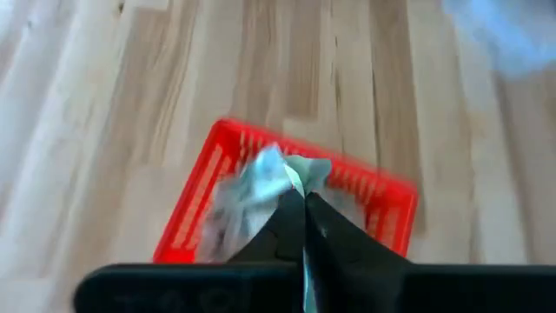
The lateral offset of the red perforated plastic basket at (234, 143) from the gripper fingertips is 4.6 cm left.
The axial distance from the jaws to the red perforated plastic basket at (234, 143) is 11.7 cm.
